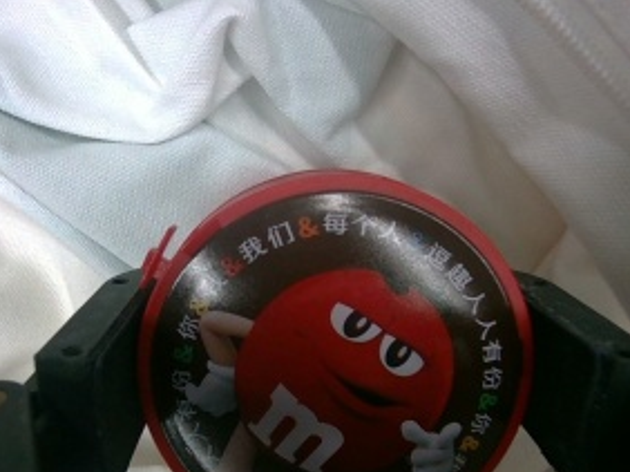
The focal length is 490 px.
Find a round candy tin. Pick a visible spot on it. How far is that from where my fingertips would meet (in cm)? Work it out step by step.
Where the fingertips would meet: at (319, 294), depth ≈ 11.2 cm
Round candy tin: at (336, 338), depth ≈ 6.6 cm
Ahead = object depth - fingertip depth = 6.6 - 11.2 = -4.6 cm
Right of the fingertips ≈ -0.1 cm
Down from the fingertips ≈ 0.3 cm
Distance = √(ahead² + right² + down²) = √((-4.6)² + (-0.1)² + 0.3²) = 4.6 cm
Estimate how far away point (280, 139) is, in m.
0.141
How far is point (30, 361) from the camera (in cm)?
15.0
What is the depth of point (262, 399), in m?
0.068
